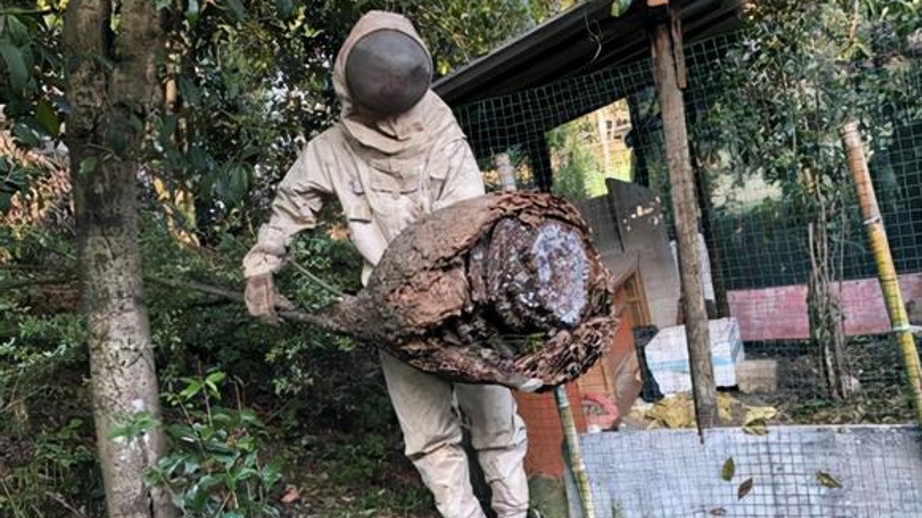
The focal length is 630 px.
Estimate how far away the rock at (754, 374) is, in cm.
397.9
